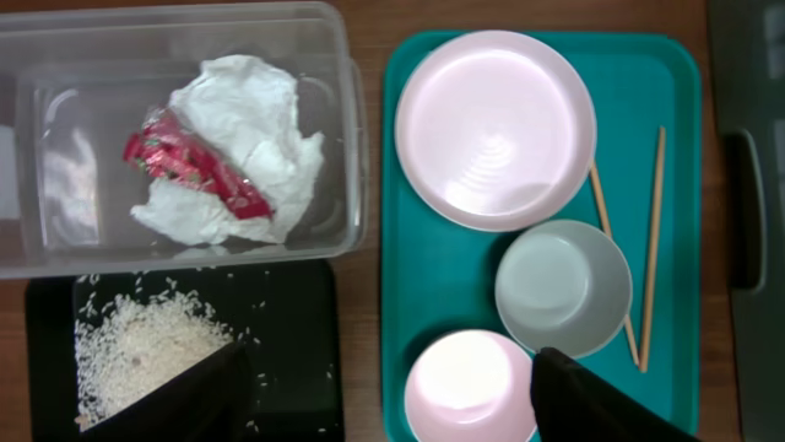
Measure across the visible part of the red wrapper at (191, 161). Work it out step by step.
Actual size ≈ 12.5 cm
Endpoints: (142, 133), (270, 208)
Size in the image = √((270 − 142)² + (208 − 133)²) = 148 px
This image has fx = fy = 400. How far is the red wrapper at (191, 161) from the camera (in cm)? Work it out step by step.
Depth = focal length × actual size ÷ size in the image = 400 × 12.5 ÷ 148 = 33.8 cm
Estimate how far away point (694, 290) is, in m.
0.381
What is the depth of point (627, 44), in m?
0.388
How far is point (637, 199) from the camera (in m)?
0.393
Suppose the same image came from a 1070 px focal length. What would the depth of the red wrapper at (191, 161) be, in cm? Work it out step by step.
Depth = focal length × actual size ÷ size in the image = 1070 × 12.5 ÷ 148 = 90.4 cm
